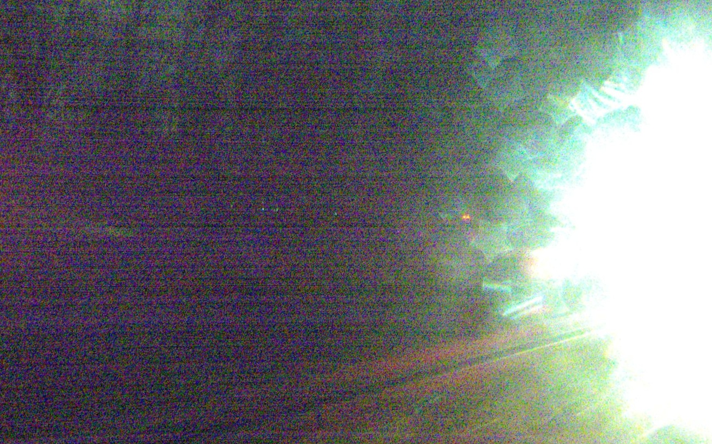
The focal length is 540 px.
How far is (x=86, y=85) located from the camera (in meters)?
4.14

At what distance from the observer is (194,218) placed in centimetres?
471

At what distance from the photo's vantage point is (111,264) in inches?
175

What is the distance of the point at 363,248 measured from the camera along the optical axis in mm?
6343

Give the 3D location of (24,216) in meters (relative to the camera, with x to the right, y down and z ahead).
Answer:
(-2.38, -0.04, 3.72)

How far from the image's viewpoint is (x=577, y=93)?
3417 centimetres

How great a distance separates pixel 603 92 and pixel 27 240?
94.6ft

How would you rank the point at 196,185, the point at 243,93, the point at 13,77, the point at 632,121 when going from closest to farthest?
the point at 13,77
the point at 243,93
the point at 196,185
the point at 632,121

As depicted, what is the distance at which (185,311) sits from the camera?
8.76 meters

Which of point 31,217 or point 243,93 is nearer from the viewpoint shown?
point 31,217

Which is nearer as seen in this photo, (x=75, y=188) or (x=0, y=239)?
(x=0, y=239)

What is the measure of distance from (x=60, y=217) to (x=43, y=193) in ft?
0.74

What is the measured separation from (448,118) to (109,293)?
1058 inches

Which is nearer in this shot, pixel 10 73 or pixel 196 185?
pixel 10 73

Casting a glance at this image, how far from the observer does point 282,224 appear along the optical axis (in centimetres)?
519

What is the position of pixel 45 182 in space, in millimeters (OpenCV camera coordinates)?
(-2581, -314, 4316)

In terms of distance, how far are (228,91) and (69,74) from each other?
1666mm

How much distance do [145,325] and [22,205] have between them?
2211cm

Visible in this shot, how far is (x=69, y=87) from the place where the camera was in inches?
154

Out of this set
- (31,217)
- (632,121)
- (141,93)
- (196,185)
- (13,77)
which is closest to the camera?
(31,217)

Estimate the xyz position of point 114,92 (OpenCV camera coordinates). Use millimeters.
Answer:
(-2137, -1102, 4634)

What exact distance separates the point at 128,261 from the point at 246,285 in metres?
1.71

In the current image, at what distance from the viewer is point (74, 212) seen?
156 inches
